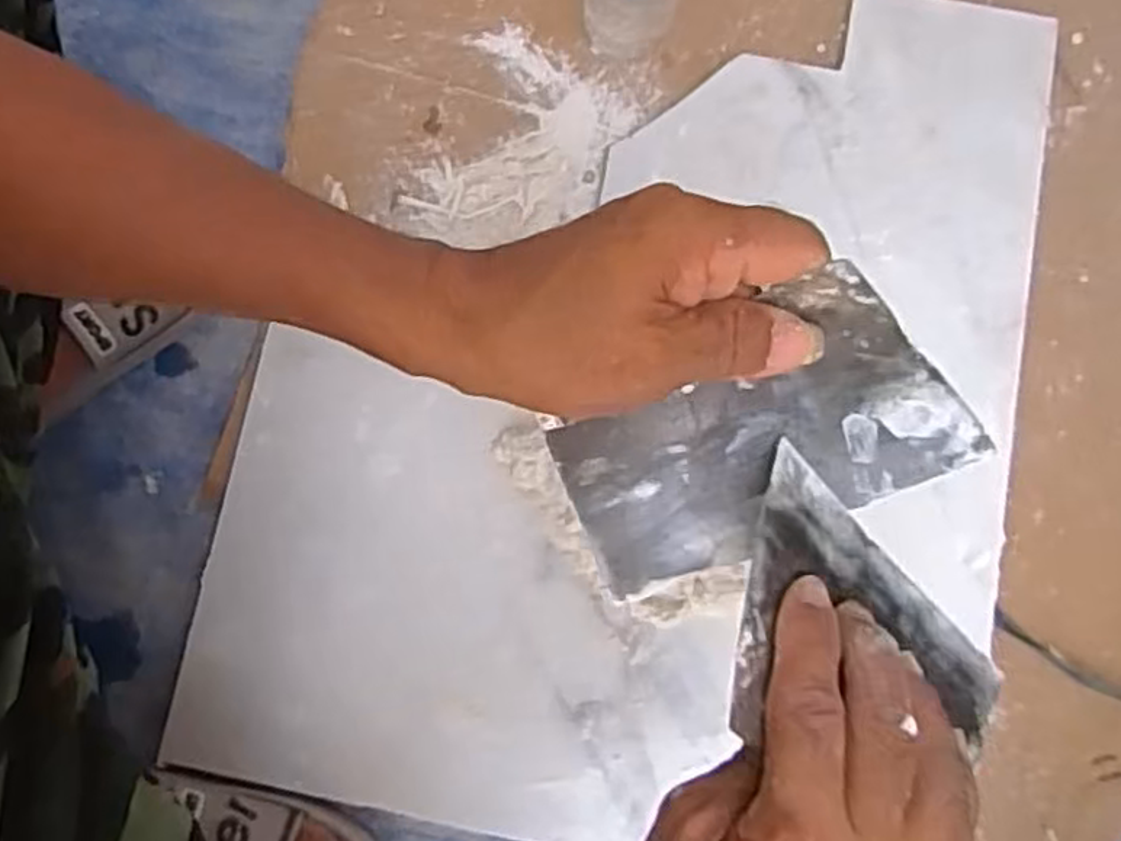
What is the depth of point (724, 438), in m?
0.335
